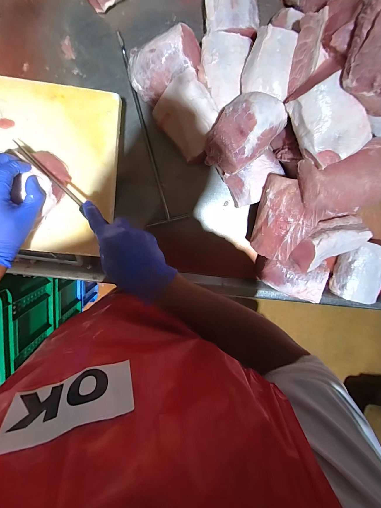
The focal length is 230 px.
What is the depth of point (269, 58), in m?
0.446
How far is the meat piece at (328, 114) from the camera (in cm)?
44.5
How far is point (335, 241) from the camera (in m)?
0.508
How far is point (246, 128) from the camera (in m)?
0.447
